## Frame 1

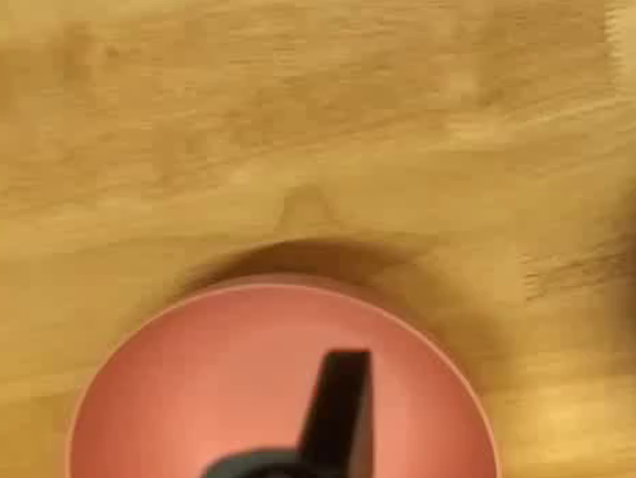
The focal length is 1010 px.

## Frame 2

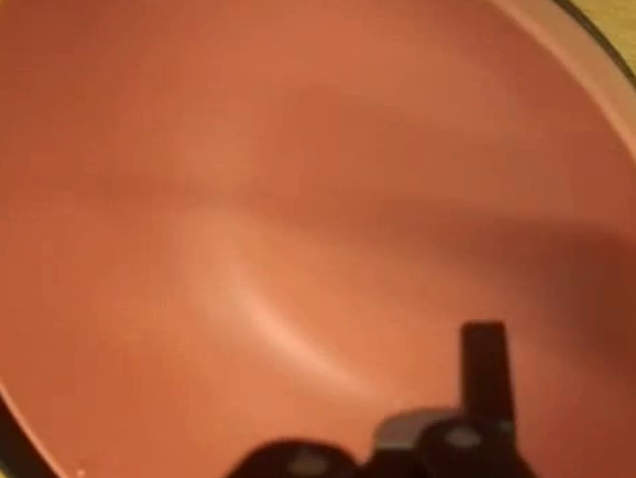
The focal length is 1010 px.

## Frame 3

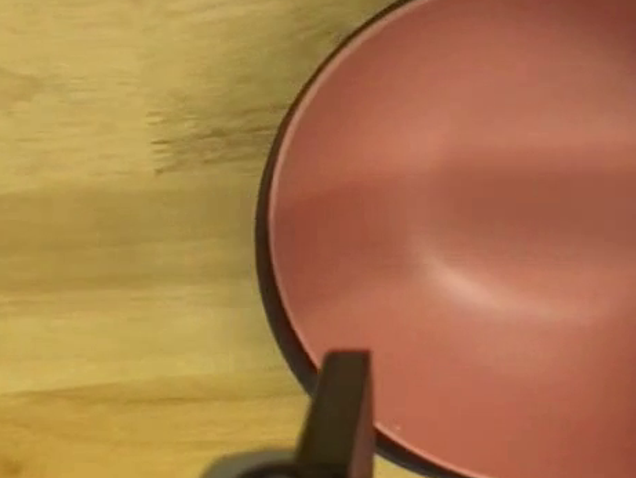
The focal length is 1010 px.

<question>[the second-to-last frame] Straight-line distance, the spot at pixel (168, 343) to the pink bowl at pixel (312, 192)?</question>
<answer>5.4 cm</answer>
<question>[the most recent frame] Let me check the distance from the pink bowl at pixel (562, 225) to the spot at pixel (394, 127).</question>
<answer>~7.3 cm</answer>
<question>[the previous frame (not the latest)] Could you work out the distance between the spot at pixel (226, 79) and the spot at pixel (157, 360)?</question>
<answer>Best guess: 7.6 cm.</answer>
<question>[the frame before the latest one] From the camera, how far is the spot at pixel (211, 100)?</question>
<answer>Close to 24.3 cm.</answer>
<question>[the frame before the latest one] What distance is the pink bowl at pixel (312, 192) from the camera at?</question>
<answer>Approximately 26.1 cm.</answer>
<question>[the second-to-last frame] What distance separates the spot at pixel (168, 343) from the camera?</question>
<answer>Roughly 26.8 cm from the viewpoint.</answer>
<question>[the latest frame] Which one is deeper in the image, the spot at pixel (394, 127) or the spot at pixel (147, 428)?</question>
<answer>The spot at pixel (147, 428) sits farther back.</answer>
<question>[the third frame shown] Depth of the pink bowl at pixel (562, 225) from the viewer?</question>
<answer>The camera is 36.2 cm from the pink bowl at pixel (562, 225).</answer>
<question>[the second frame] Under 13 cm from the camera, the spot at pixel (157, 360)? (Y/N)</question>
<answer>N</answer>
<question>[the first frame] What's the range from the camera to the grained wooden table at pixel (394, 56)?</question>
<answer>Roughly 41.2 cm.</answer>
